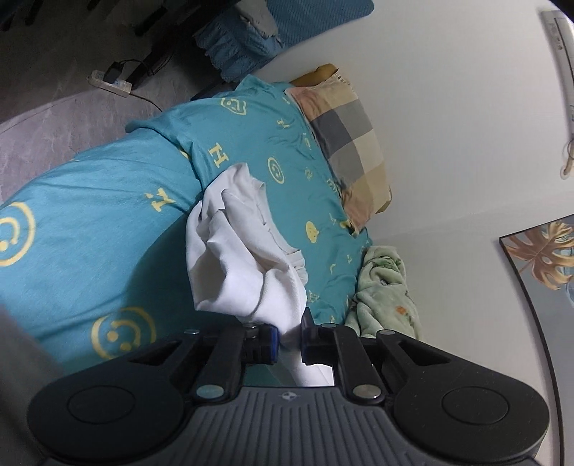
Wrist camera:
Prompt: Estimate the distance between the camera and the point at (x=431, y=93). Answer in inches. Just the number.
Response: 43

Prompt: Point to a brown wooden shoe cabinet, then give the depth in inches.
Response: Not found.

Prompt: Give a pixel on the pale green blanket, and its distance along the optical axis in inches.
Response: (x=384, y=294), 35 inches

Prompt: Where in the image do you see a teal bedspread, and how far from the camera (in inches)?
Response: (x=89, y=222), 10 inches

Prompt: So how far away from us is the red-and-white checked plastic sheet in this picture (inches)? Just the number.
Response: No red-and-white checked plastic sheet visible.

